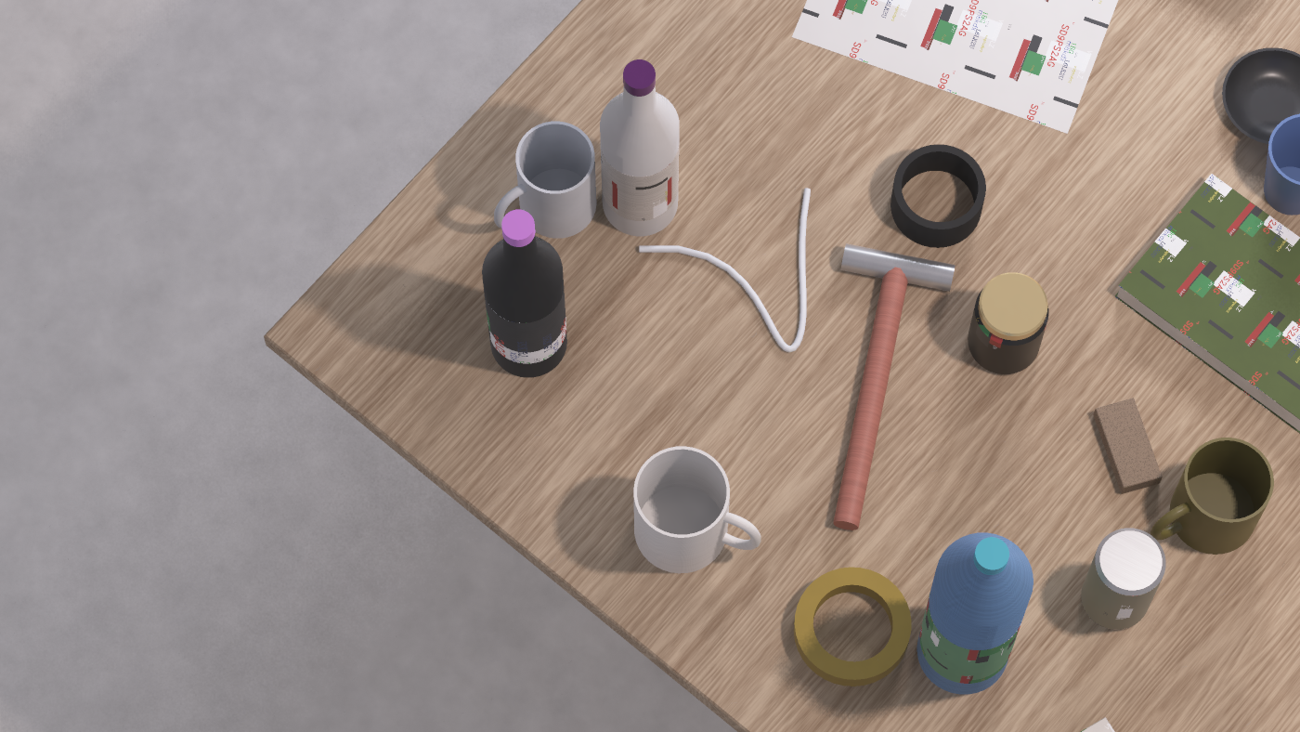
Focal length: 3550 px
<question>Is the point at (461, 111) farther from the camera than the mug at (554, 179)?
1: No
2: Yes</question>
<answer>2</answer>
<question>The can at (1123, 578) or the point at (642, 660), which one's closer?
1: the point at (642, 660)
2: the can at (1123, 578)</question>
<answer>2</answer>
<question>How far apart are the point at (461, 111) and the mug at (554, 179) in real space, point to point?
1: 5 feet
2: 2 feet
3: 3 feet</question>
<answer>3</answer>
<question>Does the camera see the jar at (1008, 323) from a shorter distance than the point at (299, 385)?
1: No
2: Yes</question>
<answer>2</answer>
<question>Please report the distance between the lens and the point at (1007, 216).
1: 22 feet
2: 12 feet</question>
<answer>2</answer>
